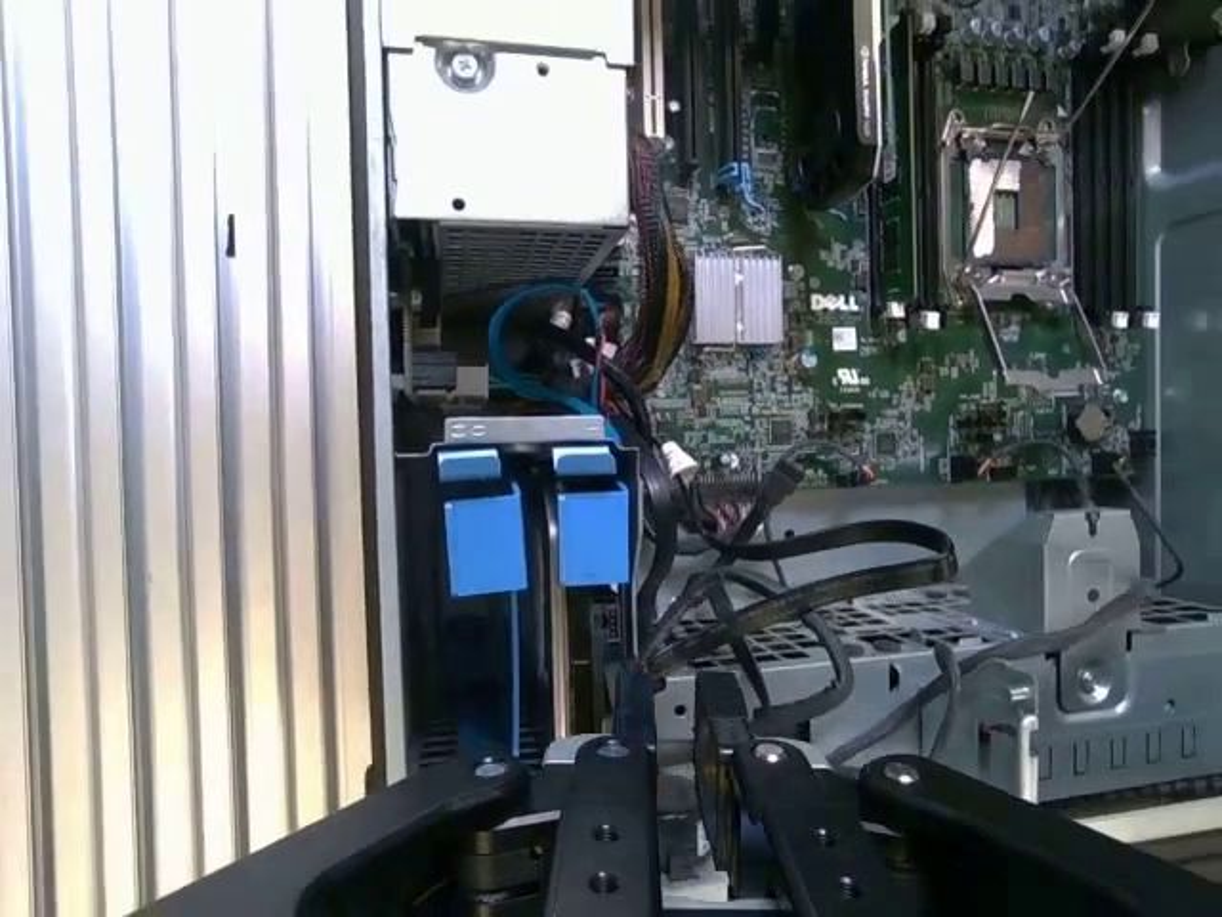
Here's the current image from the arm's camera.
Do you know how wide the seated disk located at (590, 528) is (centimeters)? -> approximately 2.0 centimeters
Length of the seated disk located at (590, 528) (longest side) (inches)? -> approximately 1.5 inches
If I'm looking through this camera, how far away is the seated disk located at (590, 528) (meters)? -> approximately 0.211 meters
